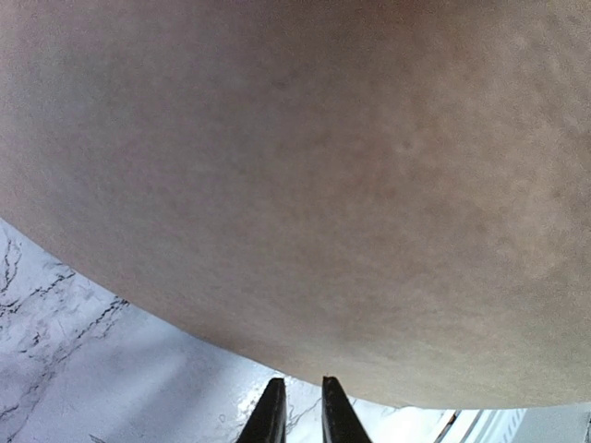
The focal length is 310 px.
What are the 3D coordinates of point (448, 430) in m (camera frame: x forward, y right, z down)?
(0.173, 0.105, 0.145)

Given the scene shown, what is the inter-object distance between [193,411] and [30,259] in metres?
0.10

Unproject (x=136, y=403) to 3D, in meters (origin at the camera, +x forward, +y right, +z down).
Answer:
(0.102, -0.068, 0.072)

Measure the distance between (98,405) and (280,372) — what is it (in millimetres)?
83

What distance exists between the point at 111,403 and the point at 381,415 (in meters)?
0.14

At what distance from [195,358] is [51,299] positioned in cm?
6.7

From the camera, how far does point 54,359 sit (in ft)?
0.30

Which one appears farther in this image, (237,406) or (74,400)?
(237,406)

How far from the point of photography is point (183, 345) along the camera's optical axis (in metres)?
0.12

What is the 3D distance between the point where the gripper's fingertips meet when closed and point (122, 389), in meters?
0.07

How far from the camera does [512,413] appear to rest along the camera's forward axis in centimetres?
21.7

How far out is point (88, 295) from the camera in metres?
0.10

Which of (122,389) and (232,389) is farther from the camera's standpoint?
(232,389)

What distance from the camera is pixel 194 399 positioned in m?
0.11

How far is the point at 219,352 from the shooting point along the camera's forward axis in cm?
12.5

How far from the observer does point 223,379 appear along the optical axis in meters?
0.12

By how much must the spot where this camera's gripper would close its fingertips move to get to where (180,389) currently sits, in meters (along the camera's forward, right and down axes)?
(0.020, -0.052, 0.015)

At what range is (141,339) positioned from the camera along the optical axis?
0.11 meters

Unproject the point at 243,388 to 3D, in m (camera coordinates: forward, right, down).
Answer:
(0.125, -0.026, 0.071)

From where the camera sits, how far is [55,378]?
8.9 cm
